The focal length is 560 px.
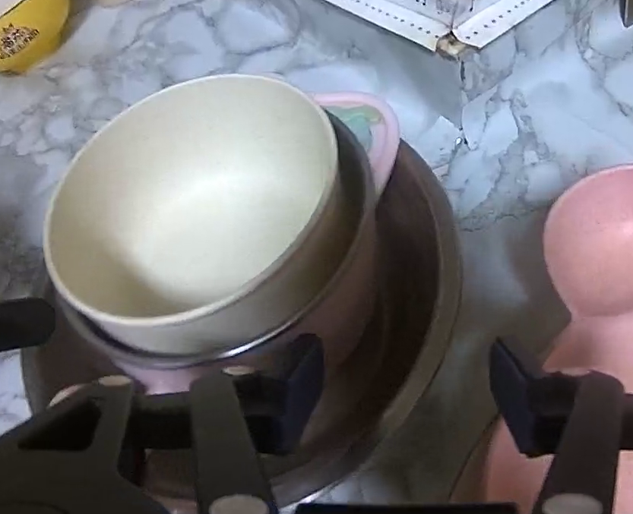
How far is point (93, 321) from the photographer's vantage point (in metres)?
0.18

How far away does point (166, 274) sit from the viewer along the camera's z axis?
0.23m

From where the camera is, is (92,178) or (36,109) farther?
(36,109)

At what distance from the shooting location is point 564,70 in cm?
29.8

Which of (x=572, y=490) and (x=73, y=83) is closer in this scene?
(x=572, y=490)

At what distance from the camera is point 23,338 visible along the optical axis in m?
0.20

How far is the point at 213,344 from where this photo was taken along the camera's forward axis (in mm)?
164

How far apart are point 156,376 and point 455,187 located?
174 mm

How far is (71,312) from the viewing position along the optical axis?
181 millimetres

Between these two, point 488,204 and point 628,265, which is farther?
point 488,204

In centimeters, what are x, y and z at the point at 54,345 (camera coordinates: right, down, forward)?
(-11.4, 3.9, 22.3)

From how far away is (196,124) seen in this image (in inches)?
9.07

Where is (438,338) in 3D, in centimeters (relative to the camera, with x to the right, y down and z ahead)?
(3.9, 2.7, 18.0)

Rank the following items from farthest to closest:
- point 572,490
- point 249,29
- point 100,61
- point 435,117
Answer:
point 100,61, point 249,29, point 435,117, point 572,490

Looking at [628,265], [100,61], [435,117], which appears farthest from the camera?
[100,61]

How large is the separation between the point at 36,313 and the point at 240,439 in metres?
0.16

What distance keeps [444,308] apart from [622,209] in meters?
0.08

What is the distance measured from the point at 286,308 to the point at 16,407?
0.20 m

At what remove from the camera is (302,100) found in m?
0.20

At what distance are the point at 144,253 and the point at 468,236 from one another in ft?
0.48

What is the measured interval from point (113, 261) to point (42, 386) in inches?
2.38

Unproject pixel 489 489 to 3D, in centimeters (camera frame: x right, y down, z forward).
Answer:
(4.8, 6.9, 15.1)

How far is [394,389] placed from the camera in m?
0.17
